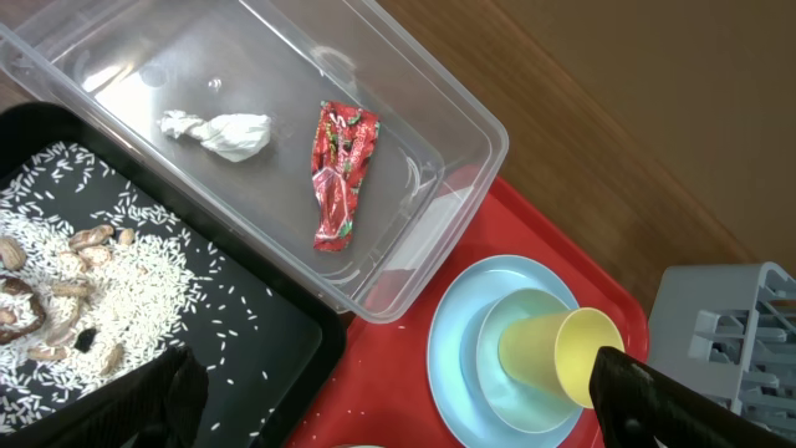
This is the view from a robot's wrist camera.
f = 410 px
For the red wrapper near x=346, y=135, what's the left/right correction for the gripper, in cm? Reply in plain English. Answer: The left/right gap between the gripper fingers and the red wrapper near x=346, y=135 measures 4.7 centimetres left.
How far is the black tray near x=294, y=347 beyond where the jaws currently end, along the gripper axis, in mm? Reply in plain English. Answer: For the fingertips to be even with the black tray near x=294, y=347, the arm must advance 173 millimetres.
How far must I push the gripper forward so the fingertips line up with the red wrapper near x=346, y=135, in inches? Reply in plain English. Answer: Projected onto the approach axis, the distance from the fingertips to the red wrapper near x=346, y=135 comes to 11.3 inches.
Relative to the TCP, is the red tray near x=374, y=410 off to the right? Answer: no
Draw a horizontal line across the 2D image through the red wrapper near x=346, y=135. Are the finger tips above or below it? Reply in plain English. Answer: In the 2D image, the finger tips are below the red wrapper near x=346, y=135.
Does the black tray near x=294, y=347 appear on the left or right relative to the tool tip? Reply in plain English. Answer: Relative to the end effector, the black tray near x=294, y=347 falls on the left.
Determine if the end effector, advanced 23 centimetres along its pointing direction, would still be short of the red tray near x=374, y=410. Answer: no
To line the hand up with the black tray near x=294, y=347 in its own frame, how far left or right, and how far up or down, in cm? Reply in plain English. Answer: In the gripper's frame, pointing the fingers straight at the black tray near x=294, y=347 calls for a shift of 8.3 centimetres left and 15.5 centimetres down.
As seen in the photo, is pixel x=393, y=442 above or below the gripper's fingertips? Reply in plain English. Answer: In the photo, pixel x=393, y=442 is below the gripper's fingertips.
